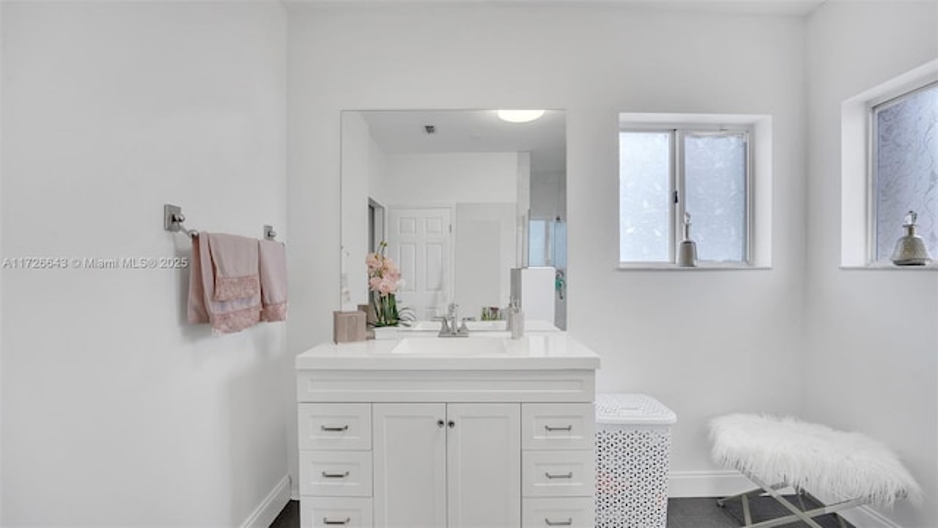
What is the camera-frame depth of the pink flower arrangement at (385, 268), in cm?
221.3
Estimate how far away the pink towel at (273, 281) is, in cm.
187.7
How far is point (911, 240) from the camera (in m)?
1.77
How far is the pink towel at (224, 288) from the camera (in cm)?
156.0
